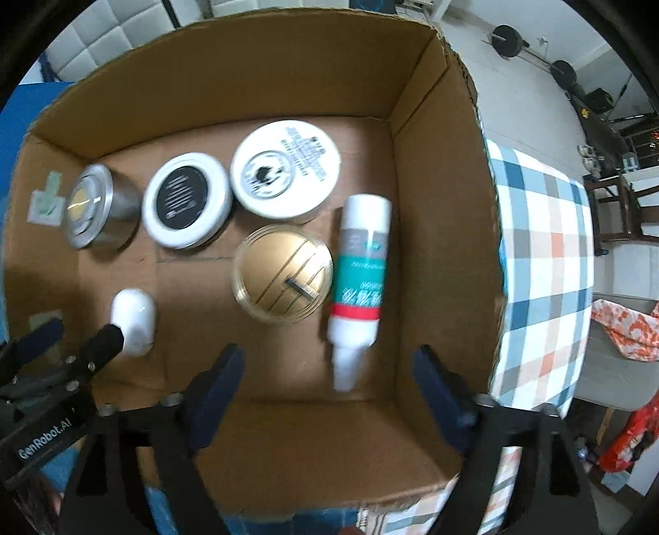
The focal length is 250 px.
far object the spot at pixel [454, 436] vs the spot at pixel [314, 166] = The spot at pixel [314, 166].
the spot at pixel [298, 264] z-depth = 6.7 inches.
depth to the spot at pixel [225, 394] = 3.3 inches.
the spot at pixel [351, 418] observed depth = 6.6 inches.
